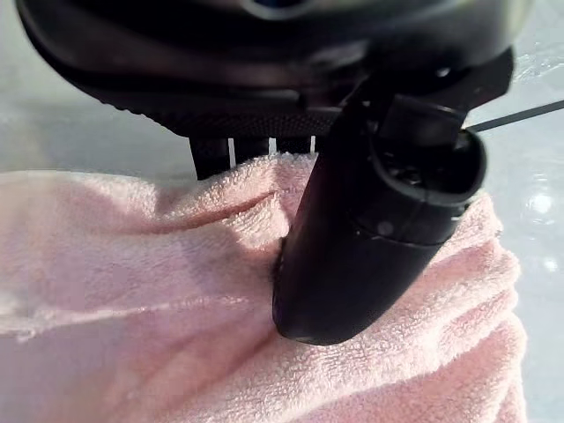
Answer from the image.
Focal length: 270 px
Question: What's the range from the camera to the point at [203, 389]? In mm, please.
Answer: 90mm

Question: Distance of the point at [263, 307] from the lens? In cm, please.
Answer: 9.2cm

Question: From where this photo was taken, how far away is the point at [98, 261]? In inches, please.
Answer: 3.5in

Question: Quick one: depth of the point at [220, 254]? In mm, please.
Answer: 89mm

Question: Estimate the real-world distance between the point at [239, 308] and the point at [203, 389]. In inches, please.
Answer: 1.1in

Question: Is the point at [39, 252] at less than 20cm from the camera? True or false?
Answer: True

